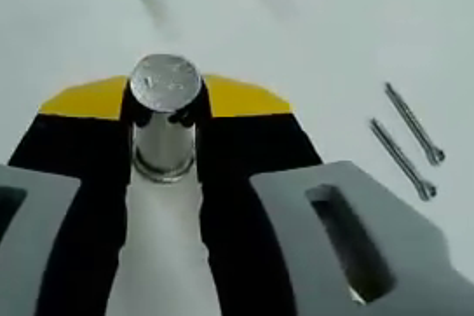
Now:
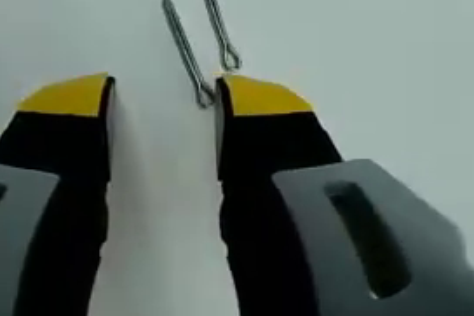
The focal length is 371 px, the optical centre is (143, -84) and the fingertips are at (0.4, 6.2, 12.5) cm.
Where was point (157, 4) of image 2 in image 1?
[367, 128]
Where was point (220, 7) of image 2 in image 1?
[416, 119]
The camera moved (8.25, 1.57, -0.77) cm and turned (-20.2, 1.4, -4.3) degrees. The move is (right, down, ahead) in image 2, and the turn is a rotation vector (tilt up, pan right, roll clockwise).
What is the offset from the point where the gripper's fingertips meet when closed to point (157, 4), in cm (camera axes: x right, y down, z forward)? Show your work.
Same point in image 1: (367, 128)
Lens distortion: too large to triangulate
Estimated depth ≈ 15.6 cm
Right of the camera = (x - centre x) * depth / focal length = (157 - 143) * 15.6 / 371 = 0.6 cm
Down from the camera = (y - centre y) * depth / focal length = (4 - (-84)) * 15.6 / 371 = 3.7 cm
From the fingertips = (right, down, depth) - fingertips = (0.6, 3.7, 15.6) - (0.4, 6.2, 12.5) = (0.2, -2.5, 3.1) cm
If I closed now, would that point be between the fingertips? no
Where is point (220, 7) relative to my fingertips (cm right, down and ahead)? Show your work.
Same point in image 1: (416, 119)
Lens distortion: too large to triangulate
Estimated depth ≈ 15.4 cm
Right of the camera ≈ 3.3 cm
Down from the camera ≈ 3.9 cm
From the fingertips = (right, down, depth) - fingertips = (3.3, 3.9, 15.4) - (0.4, 6.2, 12.5) = (2.9, -2.3, 2.9) cm
If I closed now, would that point be between the fingertips? no
